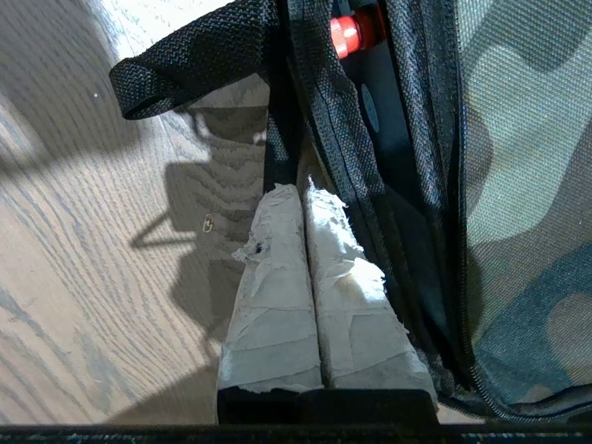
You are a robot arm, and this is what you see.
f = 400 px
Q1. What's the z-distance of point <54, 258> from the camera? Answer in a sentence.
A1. The distance from the camera to point <54, 258> is 305 millimeters.

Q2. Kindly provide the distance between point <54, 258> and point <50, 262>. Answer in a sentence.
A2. As the crow flies, point <54, 258> to point <50, 262> is 5 millimeters.

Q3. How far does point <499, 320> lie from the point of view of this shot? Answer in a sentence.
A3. In camera coordinates, point <499, 320> has a depth of 173 millimeters.

